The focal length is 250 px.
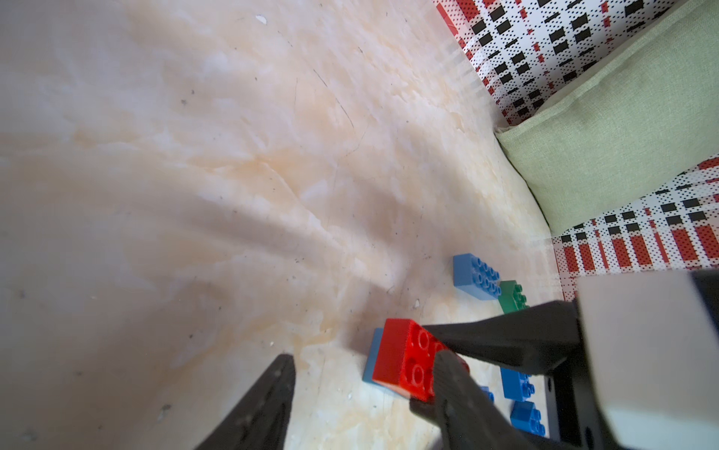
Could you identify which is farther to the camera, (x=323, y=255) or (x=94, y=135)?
(x=323, y=255)

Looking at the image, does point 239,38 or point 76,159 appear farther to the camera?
point 239,38

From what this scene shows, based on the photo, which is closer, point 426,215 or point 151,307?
point 151,307

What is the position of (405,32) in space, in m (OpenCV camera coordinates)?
(0.053, -0.221, 0.315)

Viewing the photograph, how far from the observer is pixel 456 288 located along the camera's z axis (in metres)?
0.26

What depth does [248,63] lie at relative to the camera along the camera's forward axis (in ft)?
0.49

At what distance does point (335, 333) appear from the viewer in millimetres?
151

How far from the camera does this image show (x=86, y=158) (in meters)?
0.09

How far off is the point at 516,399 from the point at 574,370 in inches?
7.88

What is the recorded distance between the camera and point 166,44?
120 millimetres

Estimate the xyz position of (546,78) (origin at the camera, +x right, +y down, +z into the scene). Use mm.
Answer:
(405, -297, 558)

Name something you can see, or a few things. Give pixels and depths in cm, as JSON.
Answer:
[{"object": "green brick", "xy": [513, 297], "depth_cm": 32.3}, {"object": "long blue brick", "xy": [476, 276], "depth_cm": 25.0}]

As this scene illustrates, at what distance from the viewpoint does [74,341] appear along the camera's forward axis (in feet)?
0.27

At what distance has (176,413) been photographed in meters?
0.10

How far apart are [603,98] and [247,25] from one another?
1.799ft

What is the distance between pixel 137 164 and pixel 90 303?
0.05 meters

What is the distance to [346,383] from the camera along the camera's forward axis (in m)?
0.15

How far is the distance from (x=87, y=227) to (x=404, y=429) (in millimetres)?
199
